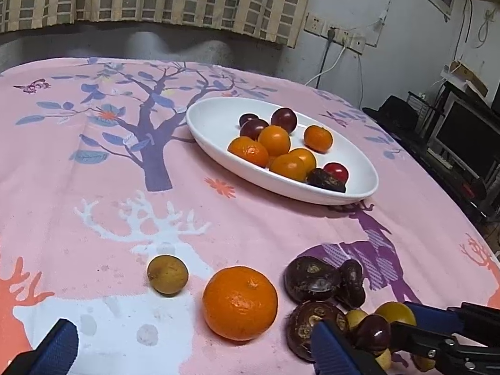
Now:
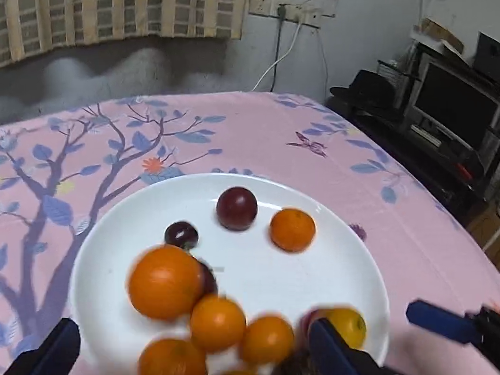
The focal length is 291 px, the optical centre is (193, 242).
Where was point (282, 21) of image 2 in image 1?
[330, 42]
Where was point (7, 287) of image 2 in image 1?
[126, 123]
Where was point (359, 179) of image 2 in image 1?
[368, 143]
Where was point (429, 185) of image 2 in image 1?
hidden
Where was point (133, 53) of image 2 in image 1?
[205, 42]
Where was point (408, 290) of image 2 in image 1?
[396, 196]
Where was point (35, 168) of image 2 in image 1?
[142, 80]
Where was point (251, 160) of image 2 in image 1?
hidden
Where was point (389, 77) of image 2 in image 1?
[417, 108]
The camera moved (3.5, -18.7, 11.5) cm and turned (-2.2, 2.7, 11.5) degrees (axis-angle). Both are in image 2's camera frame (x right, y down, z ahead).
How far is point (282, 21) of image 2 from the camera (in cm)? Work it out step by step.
Match in image 1: (330, 42)
Lens distortion: too large to triangulate
Depth by eye ≈ 80.4 cm
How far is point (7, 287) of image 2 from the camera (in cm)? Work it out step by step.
Match in image 1: (126, 123)
Lens distortion: too large to triangulate
Depth by eye ≈ 22.3 cm
